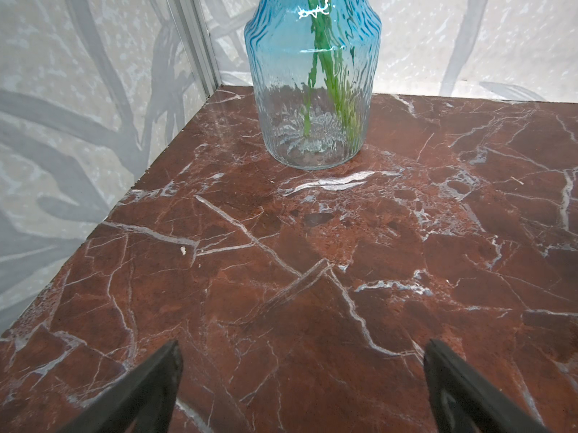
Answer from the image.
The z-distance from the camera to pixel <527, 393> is 13 cm.
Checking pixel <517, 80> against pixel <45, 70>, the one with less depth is pixel <45, 70>.
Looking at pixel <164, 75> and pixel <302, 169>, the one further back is pixel <164, 75>.
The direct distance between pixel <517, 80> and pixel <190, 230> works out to 47 cm.
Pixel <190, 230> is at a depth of 23 cm.
